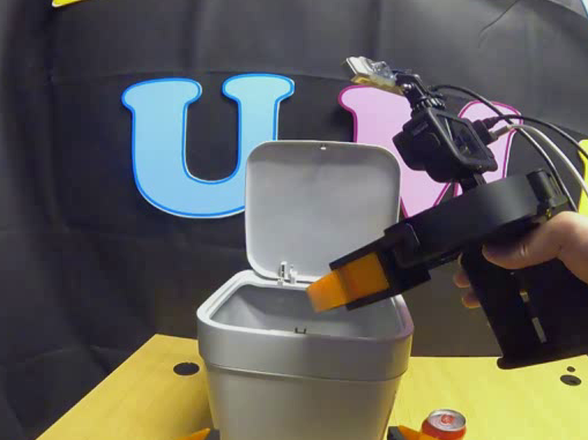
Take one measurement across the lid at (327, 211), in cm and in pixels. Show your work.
Actual size ~ 19.8 cm
Opposite edges: (245, 211), (397, 211)
Size in pixels = 397 - 245 = 152 px
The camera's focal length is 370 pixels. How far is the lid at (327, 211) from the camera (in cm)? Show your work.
Depth = focal length * actual size / size in pixels = 370 * 19.8 / 152 = 48.2 cm
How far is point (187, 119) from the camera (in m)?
0.626
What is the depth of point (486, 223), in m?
0.173
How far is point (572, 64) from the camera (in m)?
0.516
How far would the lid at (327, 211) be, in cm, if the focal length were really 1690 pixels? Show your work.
Depth = focal length * actual size / size in pixels = 1690 * 19.8 / 152 = 220.1 cm
